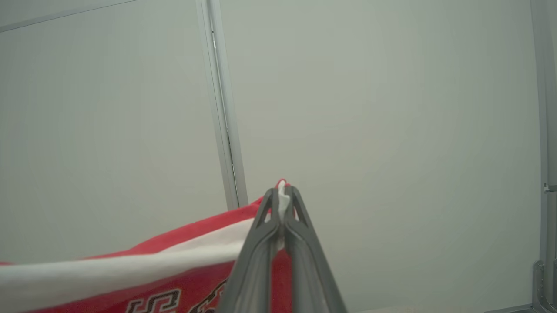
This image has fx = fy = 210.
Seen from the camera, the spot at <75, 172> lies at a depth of 28 inches.
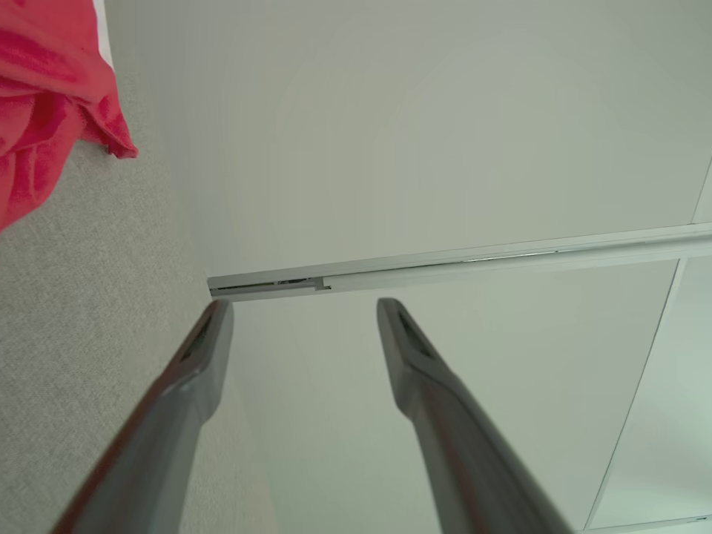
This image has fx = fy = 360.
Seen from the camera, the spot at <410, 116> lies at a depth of 26 inches.
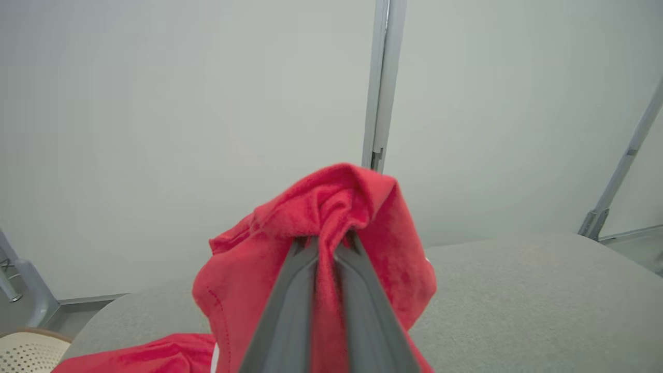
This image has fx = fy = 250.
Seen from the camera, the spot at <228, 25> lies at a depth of 21 inches.
